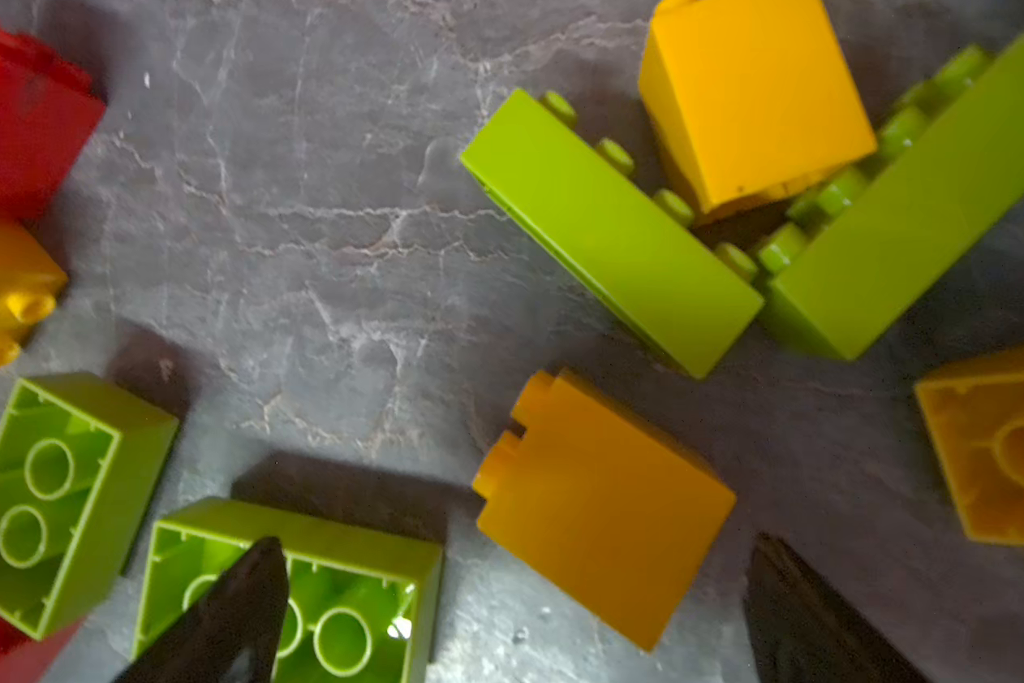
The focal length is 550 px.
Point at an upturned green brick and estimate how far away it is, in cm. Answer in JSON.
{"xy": [344, 622], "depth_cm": 12.3}
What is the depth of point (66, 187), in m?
0.164
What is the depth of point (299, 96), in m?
0.156
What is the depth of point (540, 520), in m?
0.106
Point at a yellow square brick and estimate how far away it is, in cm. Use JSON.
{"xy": [603, 505], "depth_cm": 10.4}
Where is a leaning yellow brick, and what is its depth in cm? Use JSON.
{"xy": [750, 84], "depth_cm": 10.8}
